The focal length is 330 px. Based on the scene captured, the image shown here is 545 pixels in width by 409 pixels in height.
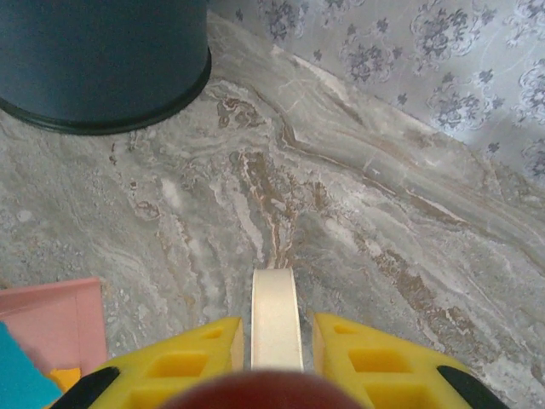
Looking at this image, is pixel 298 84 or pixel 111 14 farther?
pixel 298 84

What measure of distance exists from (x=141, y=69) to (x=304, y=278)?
0.224 m

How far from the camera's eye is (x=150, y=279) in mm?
254

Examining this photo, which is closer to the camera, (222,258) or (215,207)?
(222,258)

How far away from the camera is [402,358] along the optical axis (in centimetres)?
6.4

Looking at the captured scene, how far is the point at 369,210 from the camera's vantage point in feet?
1.051

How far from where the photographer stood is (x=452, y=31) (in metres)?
0.318

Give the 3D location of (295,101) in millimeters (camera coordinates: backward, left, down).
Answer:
(-381, -26, -118)

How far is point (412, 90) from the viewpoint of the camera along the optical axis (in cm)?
37.9

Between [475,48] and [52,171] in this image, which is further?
[475,48]

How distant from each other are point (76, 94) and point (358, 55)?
297 millimetres

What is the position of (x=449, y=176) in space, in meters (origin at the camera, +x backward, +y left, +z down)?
(-0.360, -0.191, -0.031)

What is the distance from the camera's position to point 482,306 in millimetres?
288

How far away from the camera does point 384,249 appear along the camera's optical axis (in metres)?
0.301

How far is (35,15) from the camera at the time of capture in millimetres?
222

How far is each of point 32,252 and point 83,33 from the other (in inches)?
6.57

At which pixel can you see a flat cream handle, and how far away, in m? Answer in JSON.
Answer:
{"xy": [274, 319], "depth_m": 0.090}

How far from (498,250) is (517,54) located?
0.184 m
